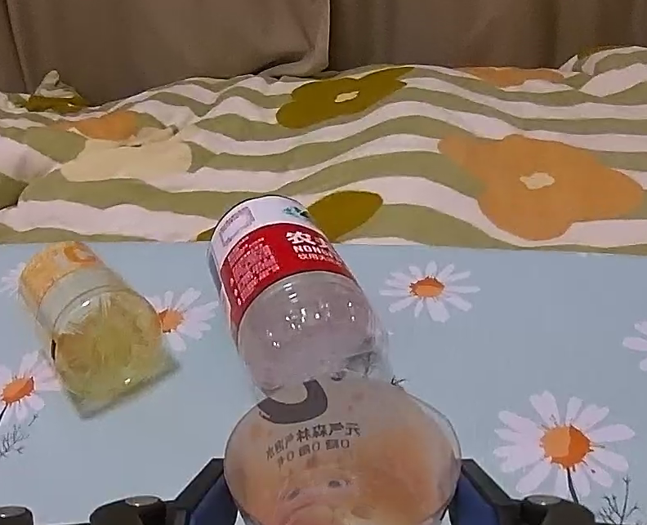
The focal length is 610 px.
How much farther away does the spot at <80, 229> sit than the spot at <576, 347>?
=> 23.2 inches.
What is the depth value of the spot at <156, 73>?
=> 58.3 inches.
What distance is the spot at <343, 480> from the camera at?
=> 4.5 inches.
Compute the norm of the vector from the spot at <576, 347> to the spot at <295, 24>.
=> 47.1 inches.
Calculate the distance from the spot at <156, 73> to the spot at <303, 286>.
=> 54.8 inches.
Depth to the spot at <303, 286>, please.
=> 9.9 inches.
Where along the depth axis is the spot at <295, 24>, counting from the camera?
=> 51.5 inches.
